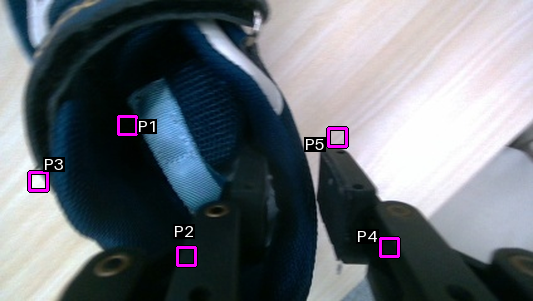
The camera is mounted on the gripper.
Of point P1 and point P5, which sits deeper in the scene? point P5
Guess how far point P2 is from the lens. 5.6 cm
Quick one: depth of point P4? 6.2 cm
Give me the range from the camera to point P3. 15.0 cm
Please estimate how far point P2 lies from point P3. 14.5 cm
